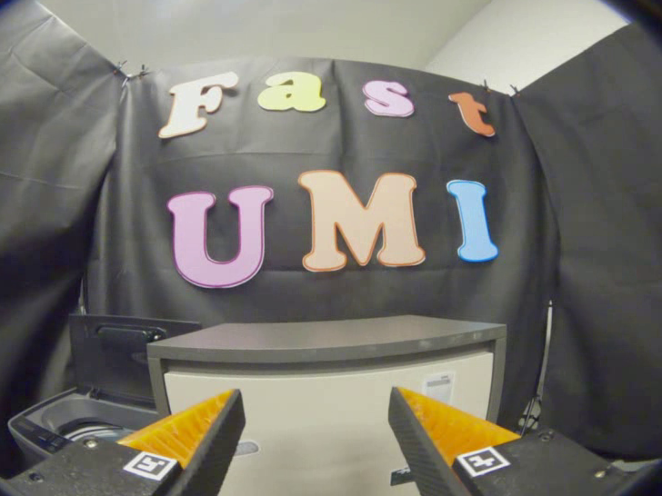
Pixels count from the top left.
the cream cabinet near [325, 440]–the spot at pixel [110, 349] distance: 0.51 m
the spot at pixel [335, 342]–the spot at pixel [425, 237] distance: 0.59 m
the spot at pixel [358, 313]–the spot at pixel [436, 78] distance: 1.15 m
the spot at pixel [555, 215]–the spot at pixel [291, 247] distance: 0.95 m
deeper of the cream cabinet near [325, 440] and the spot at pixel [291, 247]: the spot at pixel [291, 247]
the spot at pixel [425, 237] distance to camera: 0.79 m
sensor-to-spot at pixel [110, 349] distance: 0.46 m
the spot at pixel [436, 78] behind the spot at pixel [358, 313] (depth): 0.30 m
